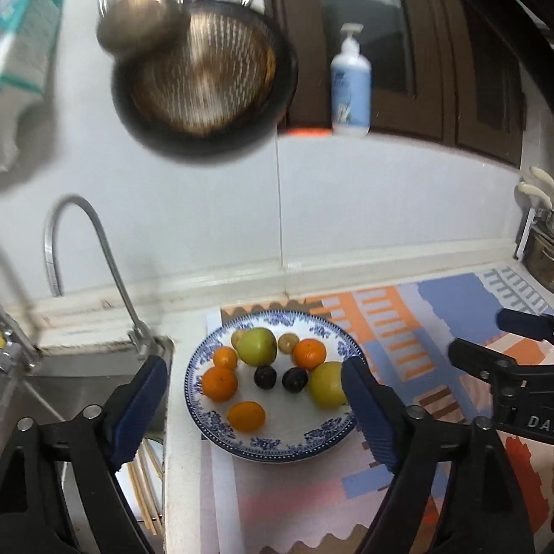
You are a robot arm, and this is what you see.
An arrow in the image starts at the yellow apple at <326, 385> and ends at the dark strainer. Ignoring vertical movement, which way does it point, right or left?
left
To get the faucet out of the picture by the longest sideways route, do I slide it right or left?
right
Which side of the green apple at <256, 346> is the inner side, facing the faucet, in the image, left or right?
left
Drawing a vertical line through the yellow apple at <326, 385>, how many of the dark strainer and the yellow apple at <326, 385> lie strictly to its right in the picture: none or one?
none
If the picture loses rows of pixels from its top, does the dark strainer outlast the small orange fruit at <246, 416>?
no
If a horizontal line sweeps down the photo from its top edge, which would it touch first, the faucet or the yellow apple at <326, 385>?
the faucet
